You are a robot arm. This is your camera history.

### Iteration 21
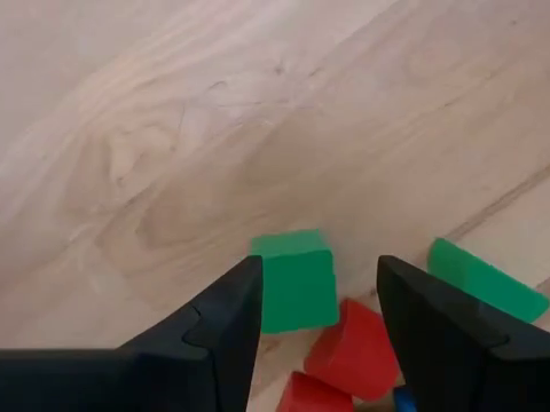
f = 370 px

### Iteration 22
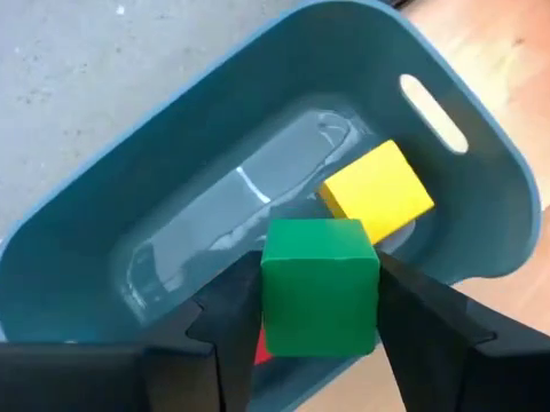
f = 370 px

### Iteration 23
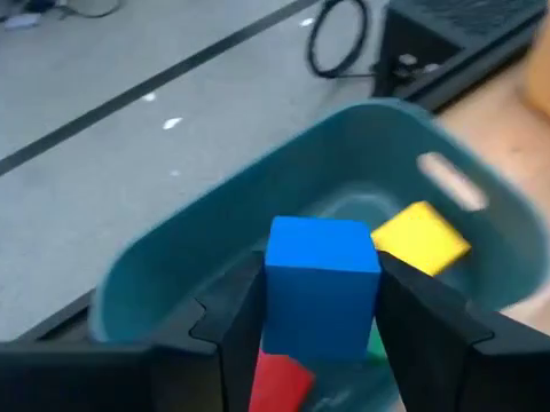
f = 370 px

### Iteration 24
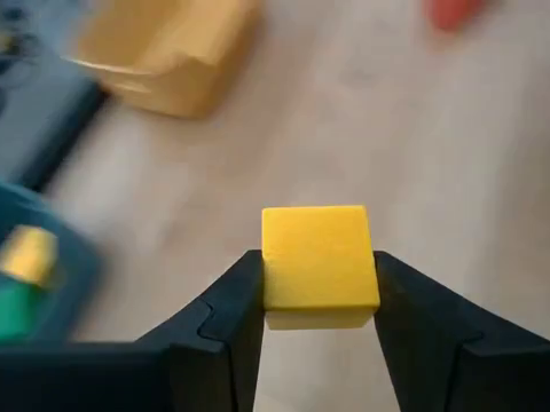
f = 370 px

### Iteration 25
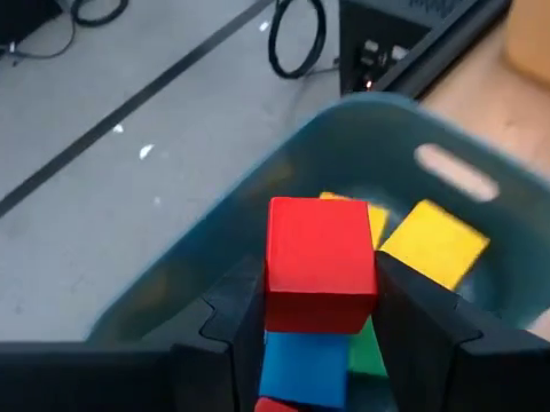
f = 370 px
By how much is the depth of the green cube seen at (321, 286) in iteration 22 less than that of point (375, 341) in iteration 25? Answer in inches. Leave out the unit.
1.3

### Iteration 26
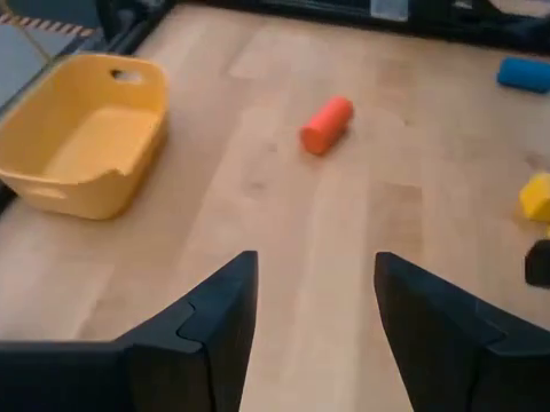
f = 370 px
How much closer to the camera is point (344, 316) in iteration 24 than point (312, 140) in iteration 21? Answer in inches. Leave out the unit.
2.1
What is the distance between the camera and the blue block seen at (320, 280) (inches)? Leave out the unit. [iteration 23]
3.6
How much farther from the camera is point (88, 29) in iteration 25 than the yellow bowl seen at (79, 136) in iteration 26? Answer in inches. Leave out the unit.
50.6
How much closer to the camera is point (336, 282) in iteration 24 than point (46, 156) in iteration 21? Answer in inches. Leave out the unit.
2.0
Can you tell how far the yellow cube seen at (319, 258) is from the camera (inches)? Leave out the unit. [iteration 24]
3.8
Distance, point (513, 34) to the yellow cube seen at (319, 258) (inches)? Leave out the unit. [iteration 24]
10.0
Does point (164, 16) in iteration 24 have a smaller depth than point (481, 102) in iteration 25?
no
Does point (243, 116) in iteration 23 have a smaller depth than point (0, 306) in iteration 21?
no
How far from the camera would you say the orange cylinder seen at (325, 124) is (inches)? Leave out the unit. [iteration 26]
13.8
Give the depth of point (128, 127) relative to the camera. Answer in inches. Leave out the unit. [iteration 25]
52.7
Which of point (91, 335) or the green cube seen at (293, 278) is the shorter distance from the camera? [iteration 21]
green cube seen at (293, 278)
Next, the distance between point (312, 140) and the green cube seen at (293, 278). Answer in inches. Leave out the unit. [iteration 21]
2.3
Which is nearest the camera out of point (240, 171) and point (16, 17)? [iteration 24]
point (240, 171)
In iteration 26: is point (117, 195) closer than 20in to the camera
yes
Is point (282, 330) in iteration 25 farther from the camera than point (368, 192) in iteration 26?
no
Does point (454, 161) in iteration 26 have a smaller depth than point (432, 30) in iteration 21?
no
